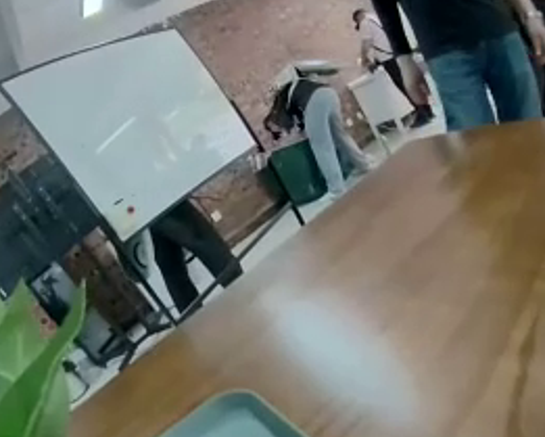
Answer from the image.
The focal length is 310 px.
> Distance of the spot at <191, 410> from the lens?
25.6 centimeters
> distance camera the spot at <239, 314>
39.9 centimeters
> Distance from camera to the spot at <84, 373>: does it exceed 90 centimeters? True or false?
true
